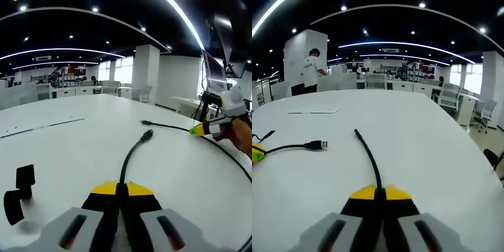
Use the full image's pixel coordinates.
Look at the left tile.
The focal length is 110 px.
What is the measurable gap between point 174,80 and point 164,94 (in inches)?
31.78

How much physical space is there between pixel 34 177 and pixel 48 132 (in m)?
0.147

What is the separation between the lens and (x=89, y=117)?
0.336m

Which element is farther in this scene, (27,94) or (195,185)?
(27,94)

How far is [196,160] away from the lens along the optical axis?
0.174 m

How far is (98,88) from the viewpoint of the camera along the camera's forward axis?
2.350 meters

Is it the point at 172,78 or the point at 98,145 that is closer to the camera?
the point at 98,145

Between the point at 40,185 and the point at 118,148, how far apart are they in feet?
0.468

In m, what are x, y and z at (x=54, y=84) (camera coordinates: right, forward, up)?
(-3.570, 4.451, 2.125)

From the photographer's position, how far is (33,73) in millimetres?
4235

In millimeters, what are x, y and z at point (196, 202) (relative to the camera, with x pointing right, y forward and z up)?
(91, 92, -95)

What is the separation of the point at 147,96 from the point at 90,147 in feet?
11.174

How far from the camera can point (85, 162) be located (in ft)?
0.501

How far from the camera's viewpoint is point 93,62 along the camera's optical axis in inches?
217.42

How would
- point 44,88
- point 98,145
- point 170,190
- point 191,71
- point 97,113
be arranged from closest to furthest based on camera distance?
point 170,190 → point 98,145 → point 97,113 → point 44,88 → point 191,71

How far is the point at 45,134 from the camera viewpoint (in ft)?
0.679

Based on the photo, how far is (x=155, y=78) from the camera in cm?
400.8
